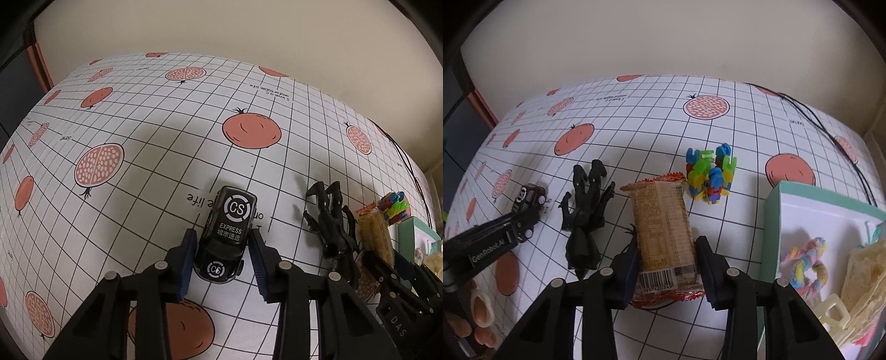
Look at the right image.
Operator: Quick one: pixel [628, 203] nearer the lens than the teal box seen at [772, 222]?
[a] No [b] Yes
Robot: [a] No
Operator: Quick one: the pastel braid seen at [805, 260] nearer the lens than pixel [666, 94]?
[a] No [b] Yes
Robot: [b] Yes
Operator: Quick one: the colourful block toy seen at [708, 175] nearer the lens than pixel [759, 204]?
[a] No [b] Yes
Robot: [b] Yes
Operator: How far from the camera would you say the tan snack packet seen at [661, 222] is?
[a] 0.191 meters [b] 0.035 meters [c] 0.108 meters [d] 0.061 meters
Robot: [c] 0.108 meters
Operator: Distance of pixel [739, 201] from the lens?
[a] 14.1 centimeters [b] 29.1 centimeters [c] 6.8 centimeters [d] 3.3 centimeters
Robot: [a] 14.1 centimeters
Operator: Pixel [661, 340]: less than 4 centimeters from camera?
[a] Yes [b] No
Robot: [b] No
